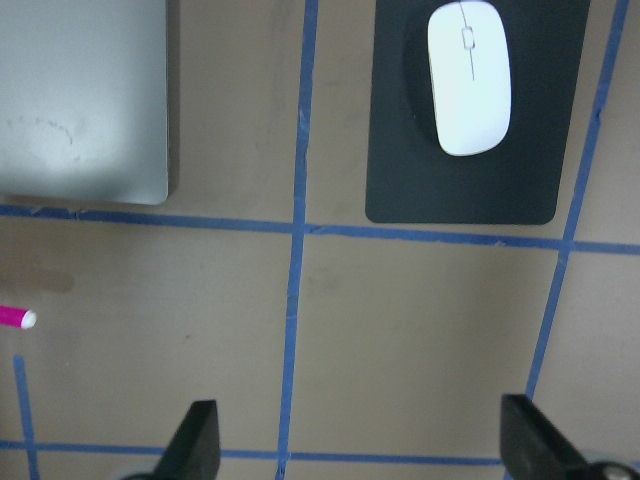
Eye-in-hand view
[INFO] the mouse left-right relation to gripper: Right
[INFO] the mouse approach depth from the jaw tips: 20.1 centimeters
